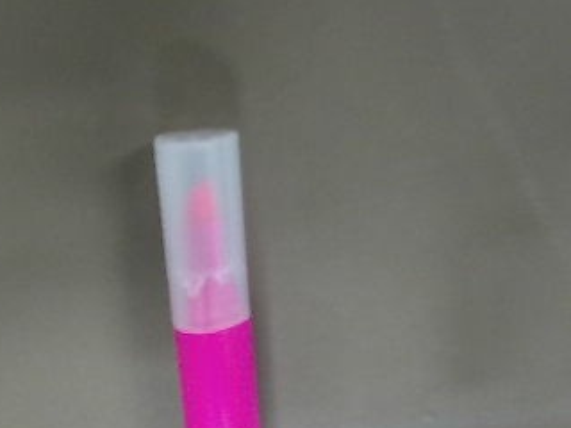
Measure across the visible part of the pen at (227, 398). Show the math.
Physical size ≈ 1.6 cm
Edge pixels: (180, 403), (258, 396)
Size in the image = √((258 − 180)² + (403 − 396)²) = 78 px
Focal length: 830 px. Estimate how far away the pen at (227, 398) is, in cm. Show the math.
Distance from the camera = focal length × physical size ÷ size in the image = 830 × 1.6 ÷ 78 = 17.0 cm
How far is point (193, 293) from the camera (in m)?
0.157
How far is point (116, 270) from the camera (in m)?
0.167
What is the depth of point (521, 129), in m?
0.153
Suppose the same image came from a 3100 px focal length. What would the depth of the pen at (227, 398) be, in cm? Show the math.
Distance from the camera = focal length × physical size ÷ size in the image = 3100 × 1.6 ÷ 78 = 63.6 cm
